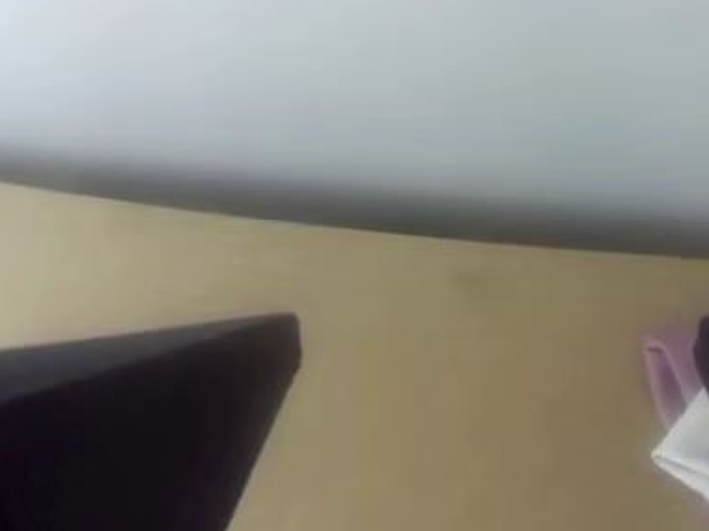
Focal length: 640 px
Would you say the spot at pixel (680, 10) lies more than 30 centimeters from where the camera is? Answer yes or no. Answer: yes
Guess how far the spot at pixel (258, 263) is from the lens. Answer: about 49.7 centimeters
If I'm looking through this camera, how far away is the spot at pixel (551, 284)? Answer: about 46.1 centimeters
